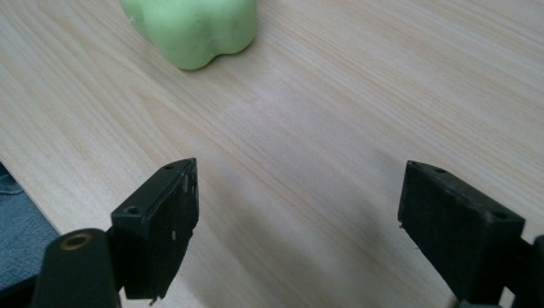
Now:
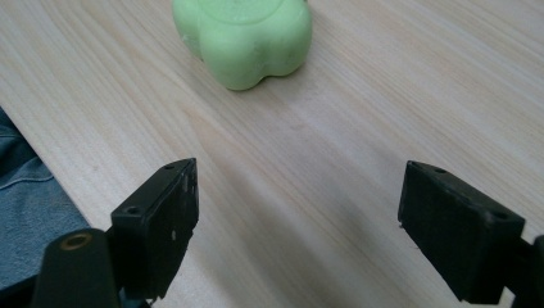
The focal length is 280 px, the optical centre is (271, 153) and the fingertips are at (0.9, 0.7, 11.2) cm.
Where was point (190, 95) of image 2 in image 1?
[145, 79]
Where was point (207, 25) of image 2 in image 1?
[148, 0]
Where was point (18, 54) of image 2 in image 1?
out of view
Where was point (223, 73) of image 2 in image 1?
[169, 48]
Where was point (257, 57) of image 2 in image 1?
[200, 29]
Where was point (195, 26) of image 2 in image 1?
[138, 4]
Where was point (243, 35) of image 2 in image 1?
[183, 5]
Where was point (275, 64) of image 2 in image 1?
[221, 39]
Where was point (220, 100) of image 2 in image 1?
[173, 81]
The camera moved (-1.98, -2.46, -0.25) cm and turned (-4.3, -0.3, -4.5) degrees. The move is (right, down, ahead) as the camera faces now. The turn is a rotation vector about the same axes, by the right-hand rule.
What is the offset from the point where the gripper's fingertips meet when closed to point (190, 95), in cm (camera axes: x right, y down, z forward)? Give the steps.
Match in image 1: (145, 79)
Lens distortion: small
With the camera's turn undone = (145, 79) rotated by (4.3, 0.3, 4.5) degrees = (151, 46)
Shift in y = 46 − 95 = -49 px
Pixels from centre = 46 − 153 = -107 px
Depth = (focal length × move down − pixels from centre × move ahead) ÷ shift = (280 × (-2.46) − (-107) × (-0.25)) ÷ (-49) = (-688.8 − 26.75) ÷ (-49) = -715.55 ÷ (-49) = 14.6 cm
Right of the camera = (x − centre x) × depth ÷ focal length = (190 − 271) × 14.6 ÷ 280 = -4.2 cm
Down from the camera = (y − centre y) × depth ÷ focal length = (95 − 153) × 14.6 ÷ 280 = -3.0 cm
Offset = (right, down, depth) − fingertips = (-4.2, -3.0, 14.6) − (0.9, 0.7, 11.2) = (-5.1, -3.7, 3.4) cm
Between the fingers? no
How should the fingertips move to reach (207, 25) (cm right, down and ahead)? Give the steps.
Match in image 1: (148, 0)
Lens distortion: small
With the camera's turn undone = (148, 0) rotated by (4.3, 0.3, 4.5) degrees = (158, -38)
Shift in y = -38 − 25 = -63 px
Pixels from centre = -38 − 153 = -191 px
Depth = (focal length × move down − pixels from centre × move ahead) ÷ shift = (280 × (-2.46) − (-191) × (-0.25)) ÷ (-63) = (-688.8 − 47.75) ÷ (-63) = -736.55 ÷ (-63) = 11.7 cm
Right of the camera = (x − centre x) × depth ÷ focal length = (207 − 271) × 11.7 ÷ 280 = -2.7 cm
Down from the camera = (y − centre y) × depth ÷ focal length = (25 − 153) × 11.7 ÷ 280 = -5.3 cm
Offset = (right, down, depth) − fingertips = (-2.7, -5.3, 11.7) − (0.9, 0.7, 11.2) = (-3.6, -6.0, 0.5) cm
Between the fingers? no
